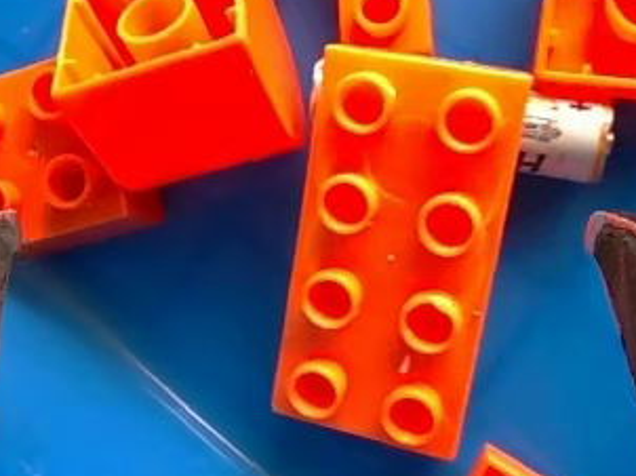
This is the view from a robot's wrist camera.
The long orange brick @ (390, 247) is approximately 30 millimeters in width.
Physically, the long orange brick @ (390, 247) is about 60 millimeters in length.
